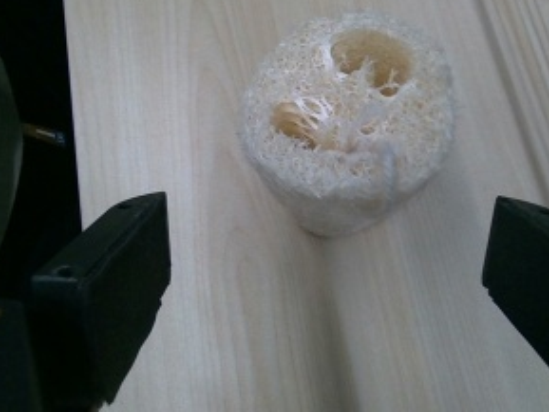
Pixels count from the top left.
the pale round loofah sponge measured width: 60 mm
